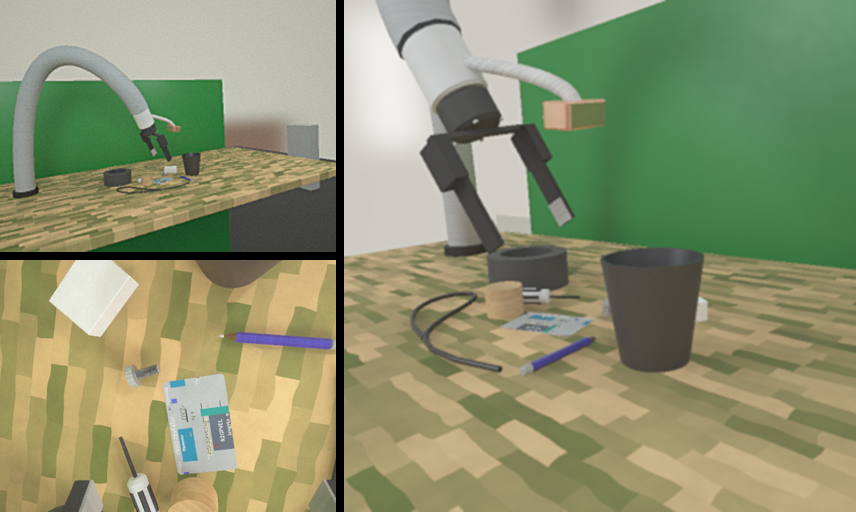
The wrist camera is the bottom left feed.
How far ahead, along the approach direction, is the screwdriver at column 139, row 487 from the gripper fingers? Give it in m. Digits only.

0.054

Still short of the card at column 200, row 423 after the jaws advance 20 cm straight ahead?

No.

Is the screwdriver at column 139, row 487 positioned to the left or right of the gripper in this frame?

left

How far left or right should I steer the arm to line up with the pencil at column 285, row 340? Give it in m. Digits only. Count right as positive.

0.068

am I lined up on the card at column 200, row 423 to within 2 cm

No.

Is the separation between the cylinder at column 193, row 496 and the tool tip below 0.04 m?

No.

